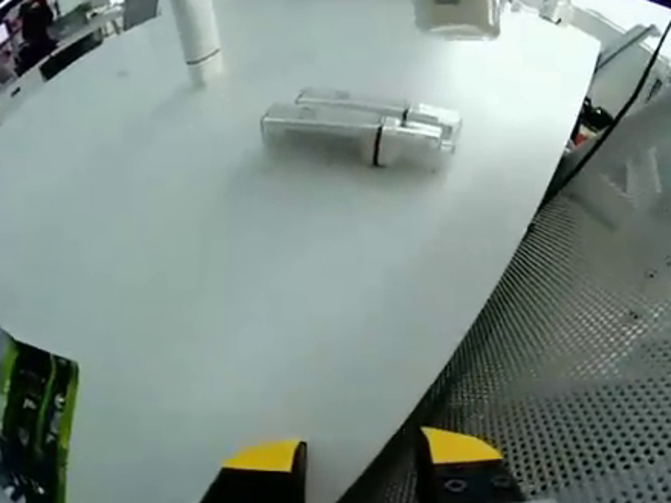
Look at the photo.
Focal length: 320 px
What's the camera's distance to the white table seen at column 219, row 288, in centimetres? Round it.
17 centimetres

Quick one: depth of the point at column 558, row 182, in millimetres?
226 millimetres

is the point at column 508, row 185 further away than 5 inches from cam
Yes

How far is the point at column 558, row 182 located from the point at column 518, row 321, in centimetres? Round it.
15 centimetres

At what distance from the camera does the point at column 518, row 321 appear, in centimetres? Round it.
15 centimetres

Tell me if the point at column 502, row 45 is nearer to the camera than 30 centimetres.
No

